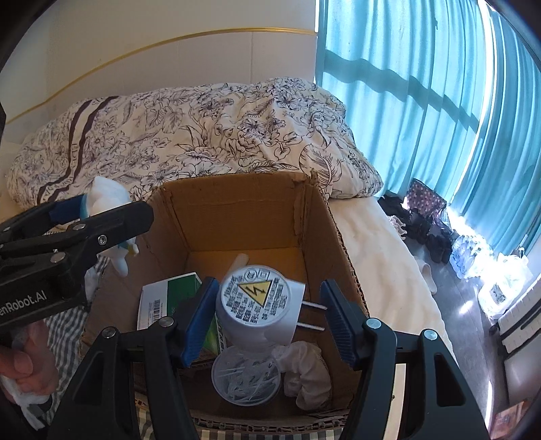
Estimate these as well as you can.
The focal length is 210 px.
Query: Checking: how far is the spot at (270, 202) from my camera right now?
Result: Maybe 30.0cm.
Query: Out of the spot at (197, 266) and the spot at (217, 58), which one is the farther away?
Result: My answer is the spot at (217, 58).
Query: Measured from the camera, is the spot at (384, 285) farther than the spot at (399, 168)?
Result: nope
